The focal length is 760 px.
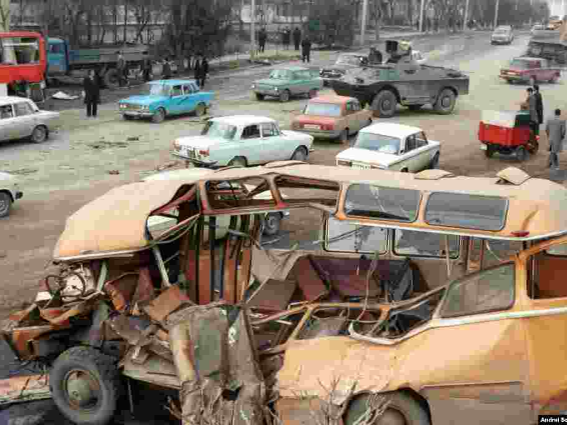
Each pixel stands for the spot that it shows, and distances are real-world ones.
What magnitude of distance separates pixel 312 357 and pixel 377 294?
197 cm

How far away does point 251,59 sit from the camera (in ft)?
147

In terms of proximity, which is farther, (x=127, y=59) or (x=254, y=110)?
(x=127, y=59)

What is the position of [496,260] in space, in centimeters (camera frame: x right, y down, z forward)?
(222, 50, 796)

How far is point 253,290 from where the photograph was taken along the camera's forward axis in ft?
29.0

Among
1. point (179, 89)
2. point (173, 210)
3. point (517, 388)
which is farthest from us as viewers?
point (179, 89)

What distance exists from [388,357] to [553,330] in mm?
1357

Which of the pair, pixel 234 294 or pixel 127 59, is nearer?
pixel 234 294

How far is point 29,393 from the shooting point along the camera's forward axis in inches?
321

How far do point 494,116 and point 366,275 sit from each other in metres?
14.2

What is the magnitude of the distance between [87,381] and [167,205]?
1.93 meters

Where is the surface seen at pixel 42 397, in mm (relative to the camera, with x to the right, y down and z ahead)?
(-2564, 1968, 8137)

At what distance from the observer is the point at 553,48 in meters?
49.5

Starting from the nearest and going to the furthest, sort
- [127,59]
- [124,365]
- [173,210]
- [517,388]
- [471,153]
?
[517,388] → [124,365] → [173,210] → [471,153] → [127,59]

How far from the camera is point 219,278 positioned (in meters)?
8.79

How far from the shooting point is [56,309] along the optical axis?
7870 millimetres

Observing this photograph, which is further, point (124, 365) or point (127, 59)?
point (127, 59)

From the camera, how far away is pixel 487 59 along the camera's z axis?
51.7 m

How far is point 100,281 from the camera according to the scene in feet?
25.9

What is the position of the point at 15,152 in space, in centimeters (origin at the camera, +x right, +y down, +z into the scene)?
(-768, -171, 2194)

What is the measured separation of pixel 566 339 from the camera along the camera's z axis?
241 inches

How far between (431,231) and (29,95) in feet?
85.1

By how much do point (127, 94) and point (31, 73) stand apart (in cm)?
492
